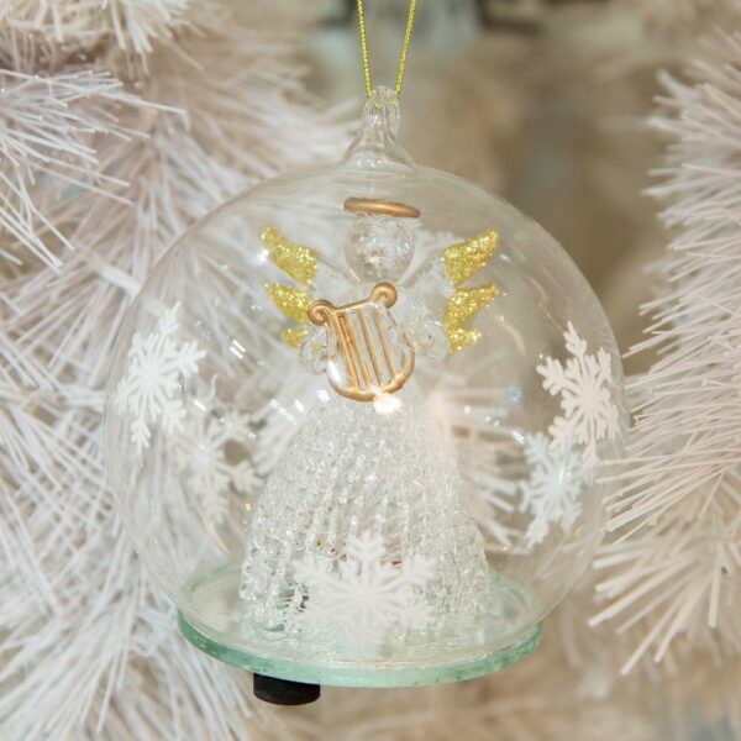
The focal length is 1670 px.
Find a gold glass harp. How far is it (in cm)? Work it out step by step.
Position in the image: (364, 345)
Endpoints: (353, 303), (379, 394)
Apparent size = sqrt((379 - 353)^2 + (394 - 303)^2) = 95 px
Real size: about 1.8 cm
Depth = focal length * real size / apparent size = 1670 * 1.8 / 95 = 31.6 cm
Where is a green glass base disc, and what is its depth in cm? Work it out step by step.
Position in the image: (351, 672)
Endpoints: (180, 630), (534, 650)
Apparent size = sqrt((534 - 180)^2 + (650 - 630)^2) = 355 px
Real size: about 6.6 cm
Depth = focal length * real size / apparent size = 1670 * 6.6 / 355 = 31.0 cm
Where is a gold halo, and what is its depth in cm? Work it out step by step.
Position in the image: (380, 208)
Endpoints: (345, 203), (419, 213)
Apparent size = sqrt((419 - 345)^2 + (213 - 203)^2) = 75 px
Real size: about 1.4 cm
Depth = focal length * real size / apparent size = 1670 * 1.4 / 75 = 31.2 cm
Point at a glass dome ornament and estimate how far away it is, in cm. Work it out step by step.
Position in the image: (363, 425)
Endpoints: (339, 682), (393, 94)
Apparent size = sqrt((393 - 339)^2 + (682 - 94)^2) = 590 px
Real size: about 11.5 cm
Depth = focal length * real size / apparent size = 1670 * 11.5 / 590 = 32.6 cm
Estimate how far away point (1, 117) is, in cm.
36.3
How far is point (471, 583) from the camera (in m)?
0.323
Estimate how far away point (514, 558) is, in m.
0.330
